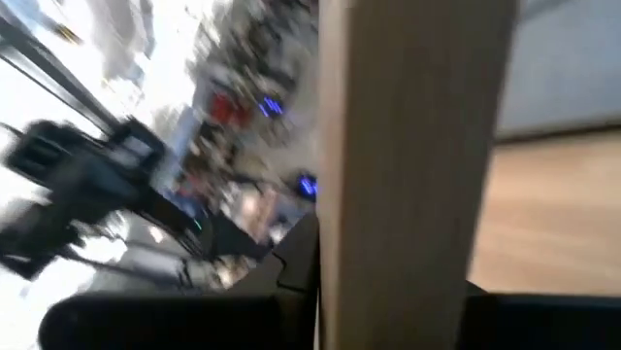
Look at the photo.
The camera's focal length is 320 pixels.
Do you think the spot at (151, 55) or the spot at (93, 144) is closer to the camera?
the spot at (93, 144)
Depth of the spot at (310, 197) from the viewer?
approx. 2.79 m
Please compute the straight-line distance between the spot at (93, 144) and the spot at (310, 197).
approx. 2.50 m
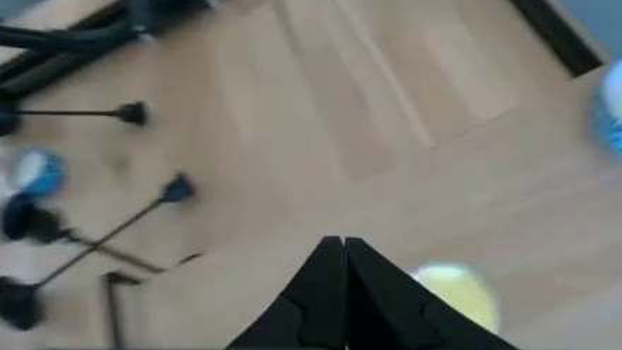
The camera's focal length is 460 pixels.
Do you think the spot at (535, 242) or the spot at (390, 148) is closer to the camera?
the spot at (535, 242)
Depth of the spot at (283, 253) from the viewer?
approx. 0.30 m
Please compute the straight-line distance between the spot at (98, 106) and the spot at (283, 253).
approx. 0.44 m
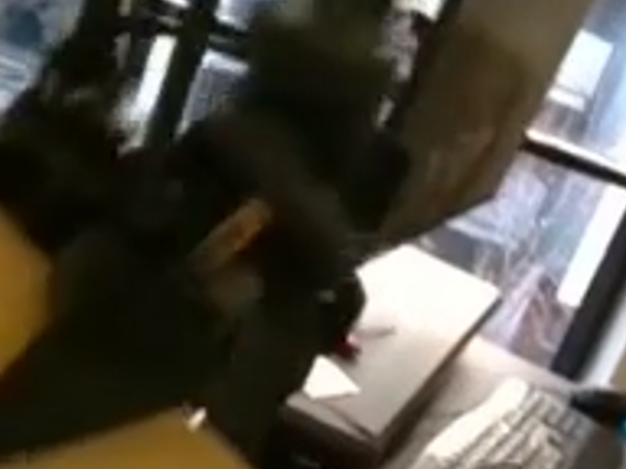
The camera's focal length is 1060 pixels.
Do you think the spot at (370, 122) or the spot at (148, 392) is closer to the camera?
the spot at (148, 392)
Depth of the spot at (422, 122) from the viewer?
approx. 0.98 m
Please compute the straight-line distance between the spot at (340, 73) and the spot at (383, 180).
approx. 0.07 m
